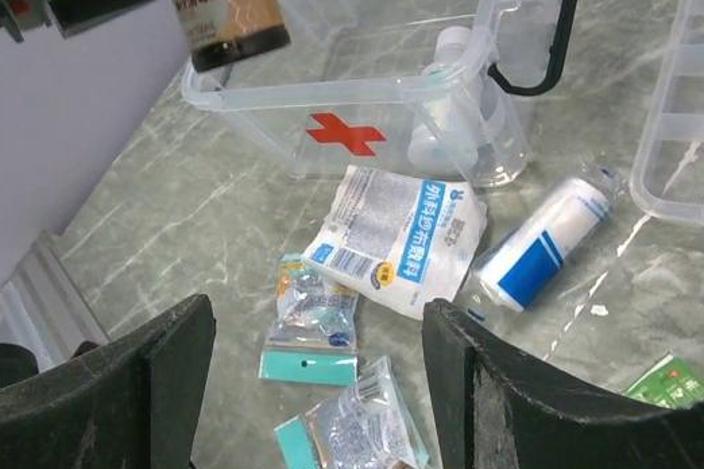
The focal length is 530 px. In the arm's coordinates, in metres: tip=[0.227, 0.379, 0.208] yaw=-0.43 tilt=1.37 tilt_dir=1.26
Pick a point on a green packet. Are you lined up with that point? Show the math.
Green packet: at (670, 386)
Going straight down, the gripper lands at: (509, 403)
Error right in the picture ≈ 0.081 m
Error up in the picture ≈ -0.001 m
Picture right, in the arm's axes = (cos(yaw), sin(yaw)) = (cos(-0.43), sin(-0.43)) = (0.909, -0.417)
Picture up, in the arm's axes = (-sin(yaw), cos(yaw)) = (0.417, 0.909)
Move = error right × picture right + error up × picture up = 0.081 × (0.909, -0.417) + (-0.001) × (0.417, 0.909) = (0.073, -0.035) m
Goal = tip + move = (0.227, 0.379) + (0.073, -0.035) = (0.300, 0.344) m
Length of the move = √(0.073² + (-0.035)²) = 0.081 m
Lined up (within 0.02 m)? 0.081 ≥ 0.02, so no
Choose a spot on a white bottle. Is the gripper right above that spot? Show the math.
White bottle: at (428, 154)
Going straight down, the gripper lands at: (509, 403)
Error right in the picture ≈ -0.020 m
Error up in the picture ≈ 0.151 m
Picture right, in the arm's axes = (cos(yaw), sin(yaw)) = (cos(-0.43), sin(-0.43)) = (0.909, -0.417)
Picture up, in the arm's axes = (-sin(yaw), cos(yaw)) = (0.417, 0.909)
Move = error right × picture right + error up × picture up = -0.020 × (0.909, -0.417) + 0.151 × (0.417, 0.909) = (0.045, 0.146) m
Goal = tip + move = (0.227, 0.379) + (0.045, 0.146) = (0.272, 0.525) m
Length of the move = √(0.045² + 0.146²) = 0.153 m
Lined up (within 0.02 m)? 0.153 ≥ 0.02, so no
